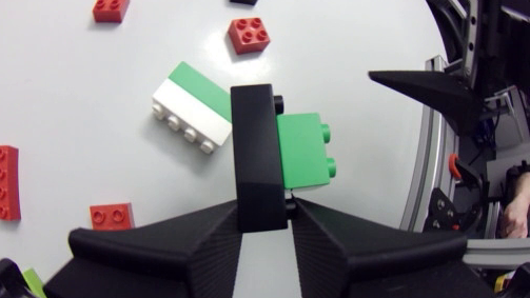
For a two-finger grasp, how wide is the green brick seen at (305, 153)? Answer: About 2 centimeters
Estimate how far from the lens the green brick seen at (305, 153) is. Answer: About 11 centimeters
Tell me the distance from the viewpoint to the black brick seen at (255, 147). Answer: About 11 centimeters
